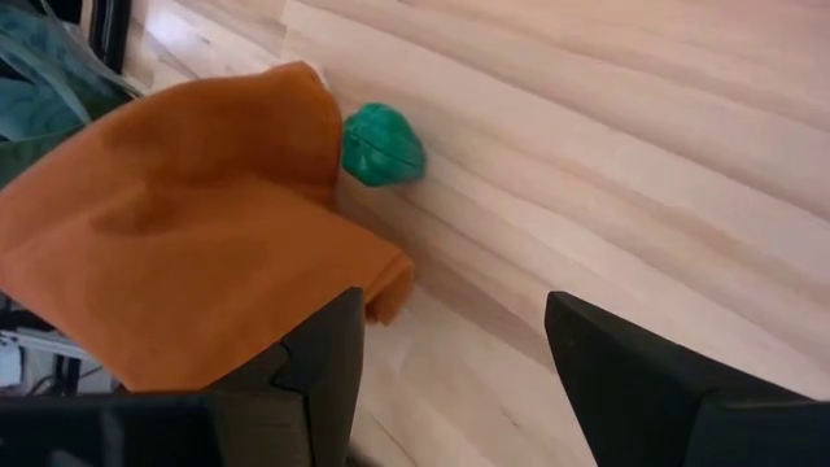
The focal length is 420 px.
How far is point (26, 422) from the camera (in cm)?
3.5
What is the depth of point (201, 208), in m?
0.204
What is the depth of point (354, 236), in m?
0.232
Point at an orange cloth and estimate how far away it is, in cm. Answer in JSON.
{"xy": [182, 247], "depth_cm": 17.7}
